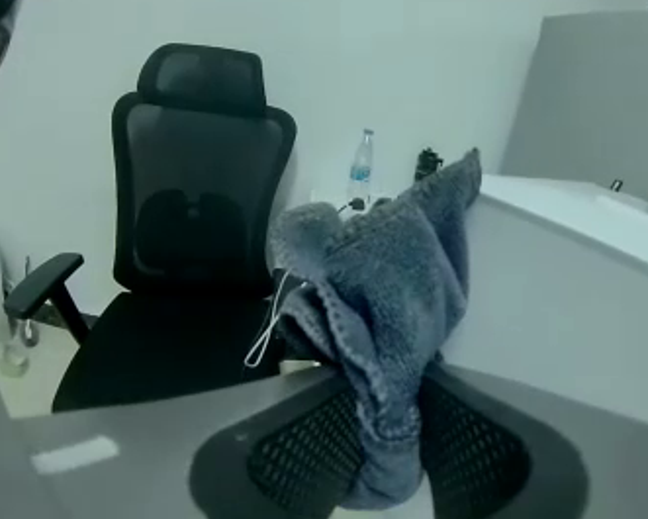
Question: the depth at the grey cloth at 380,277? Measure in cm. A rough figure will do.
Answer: ~9 cm

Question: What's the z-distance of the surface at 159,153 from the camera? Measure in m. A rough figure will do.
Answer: ~0.78 m

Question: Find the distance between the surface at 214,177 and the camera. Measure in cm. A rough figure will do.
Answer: ~81 cm

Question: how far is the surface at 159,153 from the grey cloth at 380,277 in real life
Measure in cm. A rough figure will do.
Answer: ~88 cm

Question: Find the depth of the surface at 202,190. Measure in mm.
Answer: ~819 mm

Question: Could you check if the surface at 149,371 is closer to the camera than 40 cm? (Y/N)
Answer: N

